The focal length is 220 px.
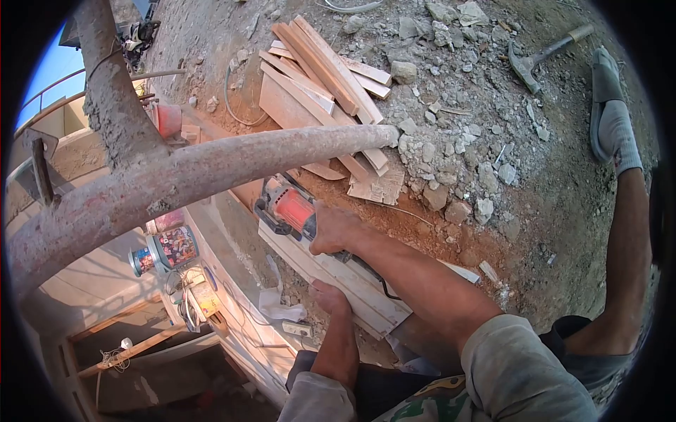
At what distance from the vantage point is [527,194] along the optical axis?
0.303 metres

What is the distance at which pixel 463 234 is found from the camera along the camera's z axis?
40.6cm

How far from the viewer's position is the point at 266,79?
0.593 metres

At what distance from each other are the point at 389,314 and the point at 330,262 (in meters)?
0.187

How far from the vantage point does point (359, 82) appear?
398 millimetres

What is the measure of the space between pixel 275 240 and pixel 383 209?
0.335m

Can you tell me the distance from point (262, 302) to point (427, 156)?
0.859 meters

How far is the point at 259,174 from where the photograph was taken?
0.167 metres

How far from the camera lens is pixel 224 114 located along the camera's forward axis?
2.898 ft

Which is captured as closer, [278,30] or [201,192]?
[201,192]

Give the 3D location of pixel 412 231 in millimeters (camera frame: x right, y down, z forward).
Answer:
(172, 36, 481)

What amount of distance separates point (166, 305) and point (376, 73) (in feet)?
8.326

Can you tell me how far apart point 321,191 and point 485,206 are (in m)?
0.423

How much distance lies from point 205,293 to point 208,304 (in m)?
0.101

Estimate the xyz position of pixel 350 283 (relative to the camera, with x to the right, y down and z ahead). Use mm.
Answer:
(30, 159, 493)

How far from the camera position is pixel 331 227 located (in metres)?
0.346

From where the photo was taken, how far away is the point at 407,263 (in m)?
0.263

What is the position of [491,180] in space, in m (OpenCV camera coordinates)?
(0.296, -0.068, 0.338)

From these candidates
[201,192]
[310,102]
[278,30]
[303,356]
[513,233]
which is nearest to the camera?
[201,192]

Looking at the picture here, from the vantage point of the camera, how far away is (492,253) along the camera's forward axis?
38.3 centimetres

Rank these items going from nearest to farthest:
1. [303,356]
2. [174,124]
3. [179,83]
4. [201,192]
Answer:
[201,192], [303,356], [174,124], [179,83]

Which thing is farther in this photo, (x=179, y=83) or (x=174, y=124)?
(x=179, y=83)

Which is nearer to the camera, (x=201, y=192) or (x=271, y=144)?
(x=201, y=192)
